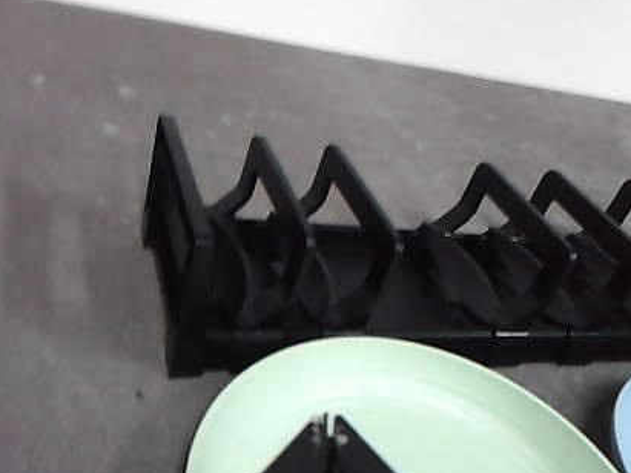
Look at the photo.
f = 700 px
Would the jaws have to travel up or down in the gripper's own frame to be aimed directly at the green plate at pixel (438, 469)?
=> Down
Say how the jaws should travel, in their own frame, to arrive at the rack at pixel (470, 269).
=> Right 9.0 cm, down 6.4 cm, forward 30.3 cm
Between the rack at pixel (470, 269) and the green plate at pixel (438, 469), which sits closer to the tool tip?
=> The green plate
